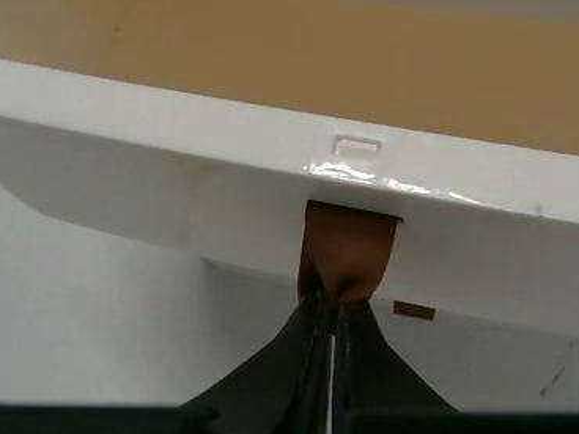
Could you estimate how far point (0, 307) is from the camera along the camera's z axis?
1.252 ft

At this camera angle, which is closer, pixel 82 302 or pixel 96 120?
pixel 96 120

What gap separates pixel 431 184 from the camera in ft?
0.372

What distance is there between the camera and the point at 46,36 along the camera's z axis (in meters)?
0.192

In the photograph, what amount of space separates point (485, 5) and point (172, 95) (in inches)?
2.65

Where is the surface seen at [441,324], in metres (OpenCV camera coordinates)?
(0.082, 0.058, 0.323)

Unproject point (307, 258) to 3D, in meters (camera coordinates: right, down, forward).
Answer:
(0.004, 0.009, 0.135)

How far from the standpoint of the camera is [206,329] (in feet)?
1.146

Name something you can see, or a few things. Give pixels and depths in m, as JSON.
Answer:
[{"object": "drawer", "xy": [379, 184], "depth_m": 0.116}]

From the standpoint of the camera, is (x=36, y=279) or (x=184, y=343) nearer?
(x=184, y=343)

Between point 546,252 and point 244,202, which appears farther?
point 244,202

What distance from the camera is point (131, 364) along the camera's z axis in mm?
350

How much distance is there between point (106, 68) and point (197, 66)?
31mm

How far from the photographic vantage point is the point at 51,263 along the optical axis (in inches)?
15.26

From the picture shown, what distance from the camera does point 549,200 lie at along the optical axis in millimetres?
108

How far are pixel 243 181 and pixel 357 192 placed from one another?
0.086 feet

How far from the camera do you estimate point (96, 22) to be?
0.209 m

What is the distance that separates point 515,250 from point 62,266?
0.319m
